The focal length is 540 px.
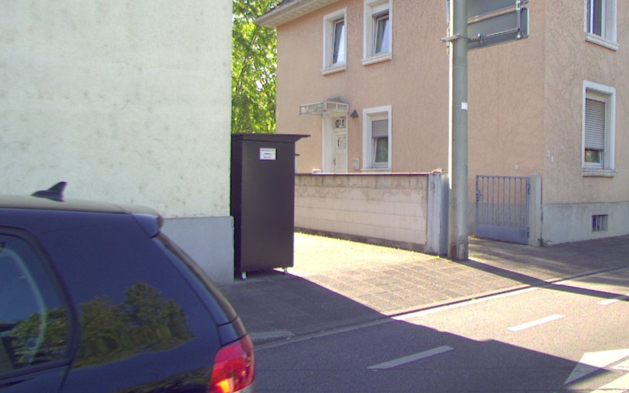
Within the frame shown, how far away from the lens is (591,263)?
9640 mm

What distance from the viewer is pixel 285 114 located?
2066cm

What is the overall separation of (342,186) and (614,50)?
317 inches

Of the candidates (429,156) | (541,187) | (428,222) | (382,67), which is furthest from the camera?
(382,67)

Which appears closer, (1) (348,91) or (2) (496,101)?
(2) (496,101)

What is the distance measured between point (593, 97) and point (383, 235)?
690 centimetres

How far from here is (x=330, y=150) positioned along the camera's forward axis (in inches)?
732

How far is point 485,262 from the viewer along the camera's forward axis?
9210 millimetres

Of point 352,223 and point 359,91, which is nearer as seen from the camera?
point 352,223

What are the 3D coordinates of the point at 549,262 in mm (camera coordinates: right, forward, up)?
(4336, 9593, -1166)

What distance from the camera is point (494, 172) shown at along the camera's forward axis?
12.6 m

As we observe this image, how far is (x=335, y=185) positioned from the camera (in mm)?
12410

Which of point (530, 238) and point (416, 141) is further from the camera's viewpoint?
point (416, 141)

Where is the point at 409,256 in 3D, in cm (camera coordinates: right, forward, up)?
(166, 930, -101)

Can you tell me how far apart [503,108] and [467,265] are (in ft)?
17.1

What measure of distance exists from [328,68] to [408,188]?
8.82 meters

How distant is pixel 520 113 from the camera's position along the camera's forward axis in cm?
1217

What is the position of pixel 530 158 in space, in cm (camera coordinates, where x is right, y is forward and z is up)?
(498, 1201, 82)

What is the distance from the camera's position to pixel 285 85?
20.6m

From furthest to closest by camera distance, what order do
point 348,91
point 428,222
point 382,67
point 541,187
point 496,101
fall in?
1. point 348,91
2. point 382,67
3. point 496,101
4. point 541,187
5. point 428,222

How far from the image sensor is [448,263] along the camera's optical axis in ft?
29.4

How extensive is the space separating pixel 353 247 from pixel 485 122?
16.6 ft

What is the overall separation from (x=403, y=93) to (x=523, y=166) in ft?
14.7
